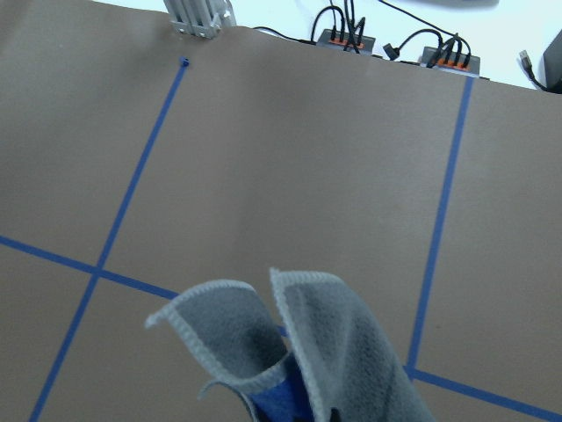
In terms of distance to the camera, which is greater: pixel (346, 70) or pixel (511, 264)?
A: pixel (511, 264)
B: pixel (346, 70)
B
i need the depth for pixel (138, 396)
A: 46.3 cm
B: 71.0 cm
A
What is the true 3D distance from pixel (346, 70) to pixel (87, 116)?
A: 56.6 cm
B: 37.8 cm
B
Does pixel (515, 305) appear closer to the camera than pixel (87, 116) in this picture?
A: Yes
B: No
A
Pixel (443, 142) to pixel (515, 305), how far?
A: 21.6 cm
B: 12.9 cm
A
